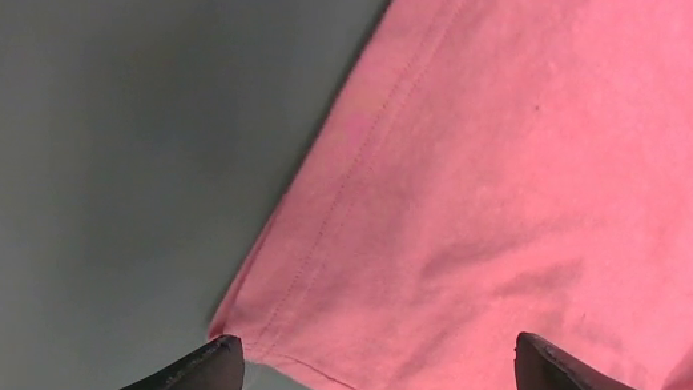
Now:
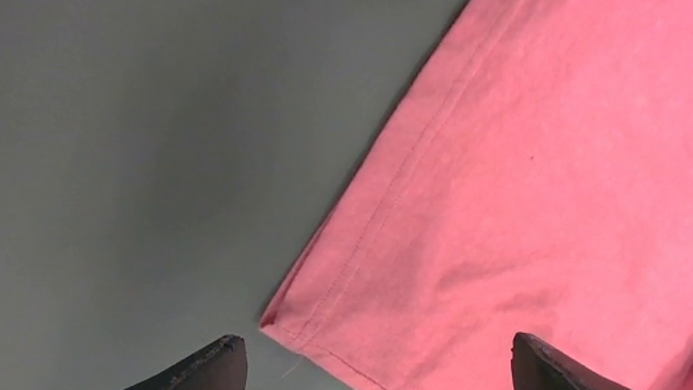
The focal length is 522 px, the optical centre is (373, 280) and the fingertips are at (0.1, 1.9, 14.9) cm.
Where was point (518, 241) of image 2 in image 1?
[520, 212]
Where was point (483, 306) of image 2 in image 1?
[479, 292]
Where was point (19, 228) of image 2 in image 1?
out of view
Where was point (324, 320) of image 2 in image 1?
[285, 324]
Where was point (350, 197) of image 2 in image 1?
[308, 174]
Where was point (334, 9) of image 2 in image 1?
out of view
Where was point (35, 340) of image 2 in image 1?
out of view
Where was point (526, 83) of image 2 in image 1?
[528, 10]
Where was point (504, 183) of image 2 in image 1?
[502, 142]
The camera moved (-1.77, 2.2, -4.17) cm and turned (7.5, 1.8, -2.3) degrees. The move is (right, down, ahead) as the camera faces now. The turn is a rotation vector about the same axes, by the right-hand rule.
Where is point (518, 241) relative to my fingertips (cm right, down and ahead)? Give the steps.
In image 1: (520, 212)
Lens distortion: small
Without the rotation = (520, 212) rotated by (-7.5, -1.8, 2.3) degrees = (503, 286)
Shift in y = 286 - 241 = 45 px
Pixels from centre = 286 - 280 = 6 px
Depth = (focal length * move down - pixels from centre * move ahead) / shift = (522 * 2.2 - 6 * (-4.17)) / 45 = (1148.4 - (-25.02)) / 45 = 1173.42 / 45 = 26.1 cm
Right of the camera = (x - centre x) * depth / focal length = (518 - 373) * 26.1 / 522 = 7.2 cm
Down from the camera = (y - centre y) * depth / focal length = (241 - 280) * 26.1 / 522 = -2.0 cm
Offset = (right, down, depth) - fingertips = (7.2, -2.0, 26.1) - (0.1, 1.9, 14.9) = (7.1, -3.9, 11.2) cm
Between the fingers? no
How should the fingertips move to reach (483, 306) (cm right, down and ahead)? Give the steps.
In image 1: (479, 292)
Lens distortion: small
Without the rotation = (479, 292) rotated by (-7.5, -1.8, 2.3) degrees = (461, 365)
Shift in y = 365 - 306 = 59 px
Pixels from centre = 365 - 280 = 85 px
Depth = (focal length * move down - pixels from centre * move ahead) / shift = (522 * 2.2 - 85 * (-4.17)) / 59 = (1148.4 - (-354.45)) / 59 = 1502.85 / 59 = 25.5 cm
Right of the camera = (x - centre x) * depth / focal length = (483 - 373) * 25.5 / 522 = 5.4 cm
Down from the camera = (y - centre y) * depth / focal length = (306 - 280) * 25.5 / 522 = 1.3 cm
Offset = (right, down, depth) - fingertips = (5.4, 1.3, 25.5) - (0.1, 1.9, 14.9) = (5.3, -0.6, 10.6) cm
Between the fingers? no
